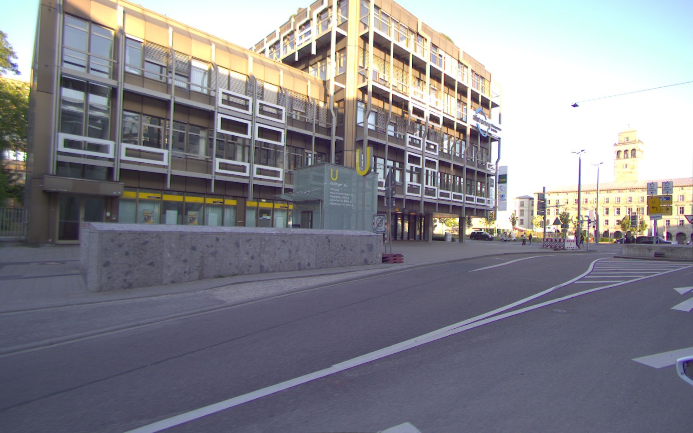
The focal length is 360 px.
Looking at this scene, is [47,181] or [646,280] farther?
[47,181]

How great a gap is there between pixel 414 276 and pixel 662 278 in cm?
721

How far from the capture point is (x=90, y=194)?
728 inches

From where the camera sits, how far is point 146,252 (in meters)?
8.01

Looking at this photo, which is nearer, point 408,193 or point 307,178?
point 307,178

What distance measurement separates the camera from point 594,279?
9590mm

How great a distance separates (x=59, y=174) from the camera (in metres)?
17.6

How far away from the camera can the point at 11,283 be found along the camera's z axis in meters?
8.06

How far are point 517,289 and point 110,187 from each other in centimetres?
1881

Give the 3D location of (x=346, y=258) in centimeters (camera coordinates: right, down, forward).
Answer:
(-9, 125, 1171)

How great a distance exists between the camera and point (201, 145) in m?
22.7

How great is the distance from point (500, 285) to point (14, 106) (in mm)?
54684

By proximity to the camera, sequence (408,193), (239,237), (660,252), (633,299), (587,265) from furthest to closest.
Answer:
(408,193) > (660,252) > (587,265) > (239,237) > (633,299)

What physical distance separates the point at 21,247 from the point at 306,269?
14.2 meters

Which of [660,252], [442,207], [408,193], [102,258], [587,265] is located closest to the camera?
[102,258]

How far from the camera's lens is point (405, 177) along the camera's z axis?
110ft

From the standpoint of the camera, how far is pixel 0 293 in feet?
22.7

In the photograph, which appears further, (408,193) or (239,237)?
(408,193)

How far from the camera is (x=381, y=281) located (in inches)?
341

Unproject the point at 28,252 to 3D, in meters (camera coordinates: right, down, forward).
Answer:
(-12.74, 1.27, 14.11)

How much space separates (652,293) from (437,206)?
94.8ft

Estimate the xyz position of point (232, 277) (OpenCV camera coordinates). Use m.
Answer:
(-2.90, 1.39, 8.83)

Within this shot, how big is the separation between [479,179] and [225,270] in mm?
38858
